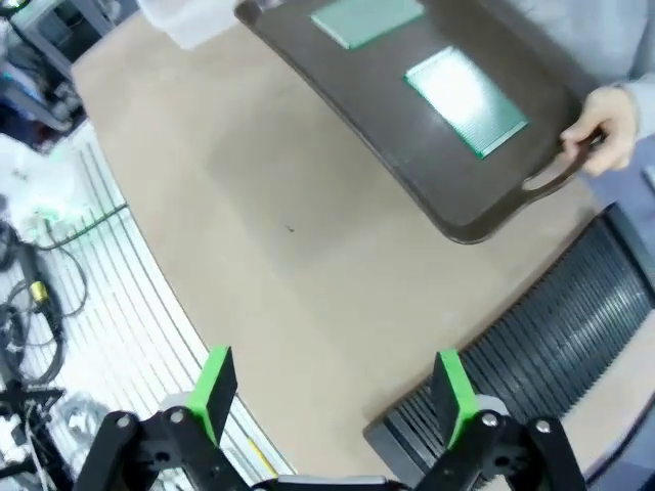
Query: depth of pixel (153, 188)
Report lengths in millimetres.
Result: Roughly 517 millimetres from the viewpoint.
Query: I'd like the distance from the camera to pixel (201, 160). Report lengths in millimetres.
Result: Somewhere near 518 millimetres.
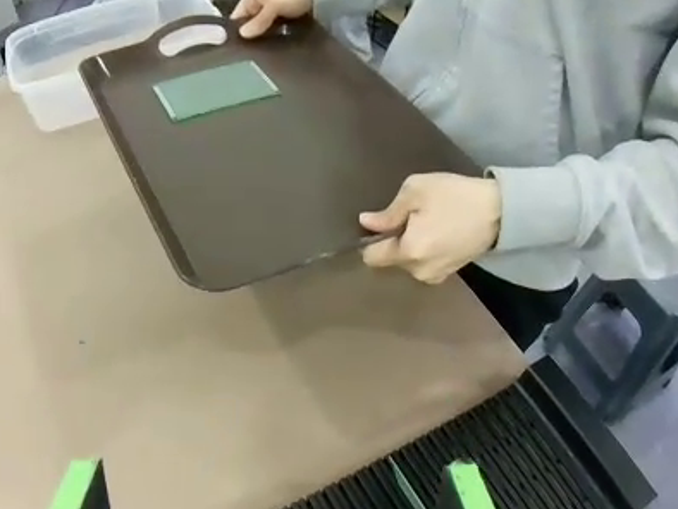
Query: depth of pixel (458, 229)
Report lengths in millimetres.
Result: Roughly 468 millimetres from the viewpoint.
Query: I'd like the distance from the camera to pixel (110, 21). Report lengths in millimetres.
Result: Somewhere near 929 millimetres.
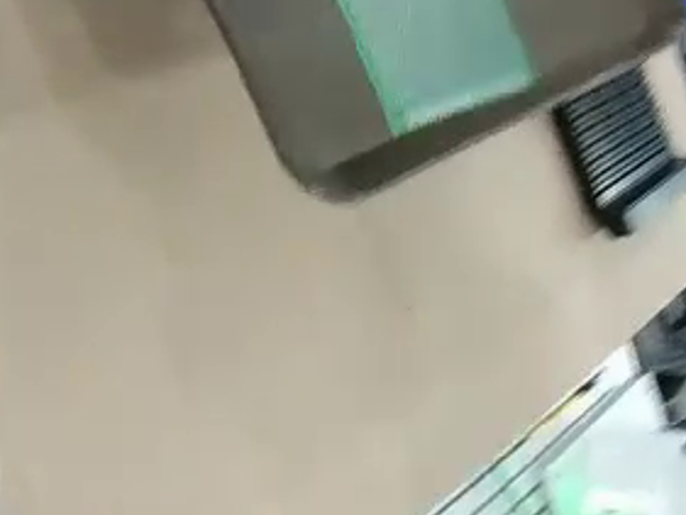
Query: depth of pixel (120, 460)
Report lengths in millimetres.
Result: Roughly 535 millimetres from the viewpoint.
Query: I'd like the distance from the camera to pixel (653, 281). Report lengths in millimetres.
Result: Somewhere near 934 millimetres.
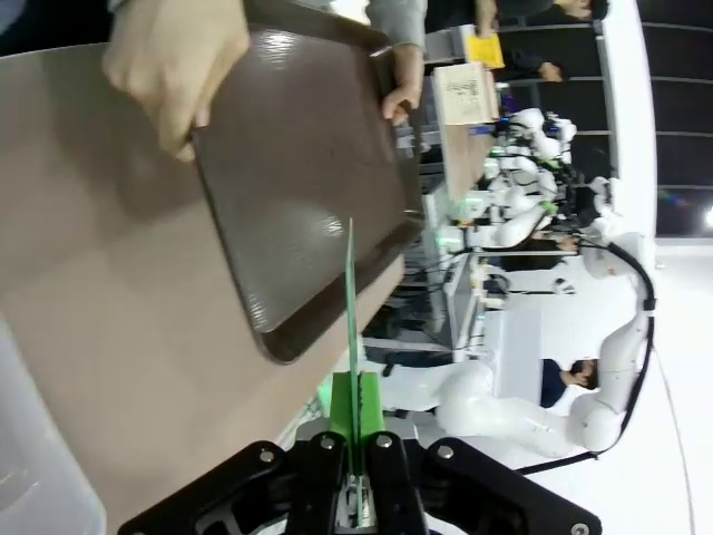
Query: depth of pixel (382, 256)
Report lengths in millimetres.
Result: Roughly 487 millimetres from the viewpoint.
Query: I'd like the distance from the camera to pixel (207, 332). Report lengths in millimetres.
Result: Somewhere near 482 millimetres.
